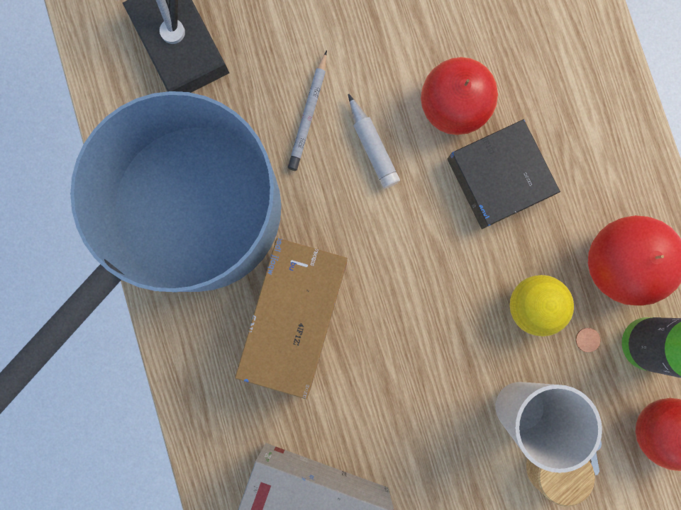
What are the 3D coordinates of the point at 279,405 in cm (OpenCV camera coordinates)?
(-5.9, 14.5, 61.3)

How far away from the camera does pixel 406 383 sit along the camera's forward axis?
2.015 feet

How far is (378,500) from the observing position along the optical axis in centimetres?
55.0

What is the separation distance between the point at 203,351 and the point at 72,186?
195 mm

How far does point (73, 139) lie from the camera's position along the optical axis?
59.52 inches

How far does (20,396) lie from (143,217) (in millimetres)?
1063

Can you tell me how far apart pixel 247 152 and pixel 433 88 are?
0.19 metres

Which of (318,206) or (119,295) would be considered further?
(119,295)

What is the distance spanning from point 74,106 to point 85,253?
92.6 cm

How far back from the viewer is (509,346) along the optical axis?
61.7 cm

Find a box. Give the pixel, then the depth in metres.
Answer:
(503, 173), 0.602 metres

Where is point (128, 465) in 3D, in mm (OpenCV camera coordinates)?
(-482, 479, 1450)

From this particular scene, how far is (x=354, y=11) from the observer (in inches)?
25.37

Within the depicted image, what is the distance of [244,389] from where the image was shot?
0.61m

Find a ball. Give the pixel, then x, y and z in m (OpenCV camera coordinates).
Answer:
(541, 305), at (0.178, 0.045, 0.564)

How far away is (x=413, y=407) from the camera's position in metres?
0.61

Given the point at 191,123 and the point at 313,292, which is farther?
the point at 191,123

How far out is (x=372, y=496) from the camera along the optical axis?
21.82 inches

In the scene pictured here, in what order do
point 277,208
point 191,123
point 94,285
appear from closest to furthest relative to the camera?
1. point 94,285
2. point 277,208
3. point 191,123
